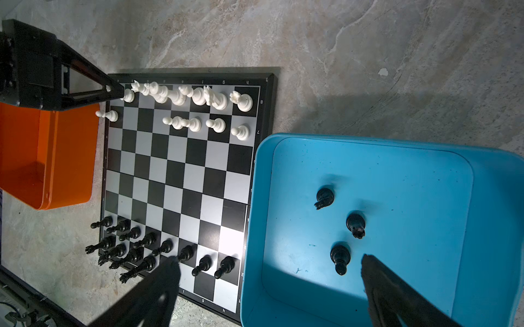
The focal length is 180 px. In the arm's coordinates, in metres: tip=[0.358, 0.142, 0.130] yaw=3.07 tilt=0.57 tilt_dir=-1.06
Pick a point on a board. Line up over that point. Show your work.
Board: pixel (177, 182)
Going straight down, the gripper lands at: (302, 209)
Gap right in the picture: about -0.166 m
Gap up in the picture: about 0.025 m
Picture right, in the arm's axes = (cos(yaw), sin(yaw)) = (cos(3.07), sin(3.07)) = (-0.997, 0.072)
Picture up, in the arm's axes = (-sin(yaw), cos(yaw)) = (-0.072, -0.997)
Move = gap right * picture right + gap up * picture up = -0.166 * (-0.997, 0.072) + 0.025 * (-0.072, -0.997) = (0.164, -0.037) m
Target = tip + move = (0.358, 0.142) + (0.164, -0.037) = (0.522, 0.105) m
Length of the move = sqrt(0.164^2 + (-0.037)^2) = 0.168 m
Already lined up (within 0.02 m)? 0.168 >= 0.02, so no
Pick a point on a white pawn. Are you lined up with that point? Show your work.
White pawn: pixel (217, 124)
Going straight down, the gripper lands at: (302, 209)
Gap right in the picture: about -0.094 m
Gap up in the picture: about 0.092 m
Picture right, in the arm's axes = (cos(yaw), sin(yaw)) = (cos(3.07), sin(3.07)) = (-0.997, 0.072)
Picture up, in the arm's axes = (-sin(yaw), cos(yaw)) = (-0.072, -0.997)
Move = gap right * picture right + gap up * picture up = -0.094 * (-0.997, 0.072) + 0.092 * (-0.072, -0.997) = (0.087, -0.098) m
Target = tip + move = (0.358, 0.142) + (0.087, -0.098) = (0.445, 0.044) m
Length of the move = sqrt(0.087^2 + (-0.098)^2) = 0.131 m
Lined up (within 0.02 m)? 0.131 >= 0.02, so no
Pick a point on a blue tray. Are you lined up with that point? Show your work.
Blue tray: pixel (437, 198)
Going straight down, the gripper lands at: (302, 209)
Gap right in the picture: about 0.123 m
Gap up in the picture: about 0.019 m
Picture right, in the arm's axes = (cos(yaw), sin(yaw)) = (cos(3.07), sin(3.07)) = (-0.997, 0.072)
Picture up, in the arm's axes = (-sin(yaw), cos(yaw)) = (-0.072, -0.997)
Move = gap right * picture right + gap up * picture up = 0.123 * (-0.997, 0.072) + 0.019 * (-0.072, -0.997) = (-0.124, -0.010) m
Target = tip + move = (0.358, 0.142) + (-0.124, -0.010) = (0.234, 0.132) m
Length of the move = sqrt((-0.124)^2 + (-0.010)^2) = 0.124 m
Lined up (within 0.02 m)? 0.124 >= 0.02, so no
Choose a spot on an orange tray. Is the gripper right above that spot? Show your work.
Orange tray: pixel (64, 169)
Going straight down, the gripper lands at: (302, 209)
Gap right in the picture: about -0.376 m
Gap up in the picture: about 0.039 m
Picture right, in the arm's axes = (cos(yaw), sin(yaw)) = (cos(3.07), sin(3.07)) = (-0.997, 0.072)
Picture up, in the arm's axes = (-sin(yaw), cos(yaw)) = (-0.072, -0.997)
Move = gap right * picture right + gap up * picture up = -0.376 * (-0.997, 0.072) + 0.039 * (-0.072, -0.997) = (0.372, -0.066) m
Target = tip + move = (0.358, 0.142) + (0.372, -0.066) = (0.730, 0.076) m
Length of the move = sqrt(0.372^2 + (-0.066)^2) = 0.378 m
Lined up (within 0.02 m)? 0.378 >= 0.02, so no
